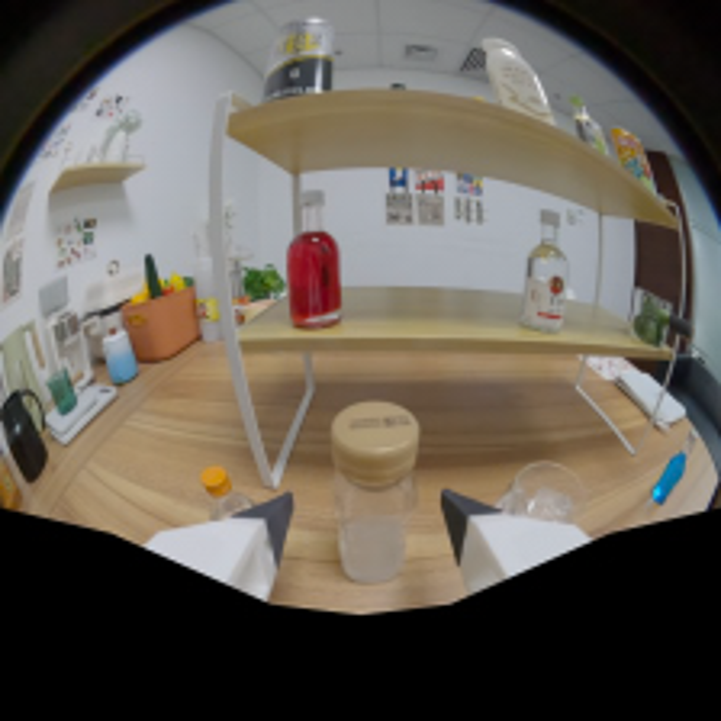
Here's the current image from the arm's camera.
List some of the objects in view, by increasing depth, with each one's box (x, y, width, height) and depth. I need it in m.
- clear jar with tan lid: [332, 402, 86, 181]; 0.107 m
- clear glass bottle: [200, 467, 54, 54]; 0.149 m
- clear glass bowl: [499, 460, 87, 61]; 0.166 m
- clear glass bottle: [521, 209, 49, 123]; 0.167 m
- red liquid bottle: [286, 190, 55, 138]; 0.179 m
- orange basket: [122, 286, 78, 74]; 0.530 m
- white plastic bottle: [193, 232, 29, 109]; 0.590 m

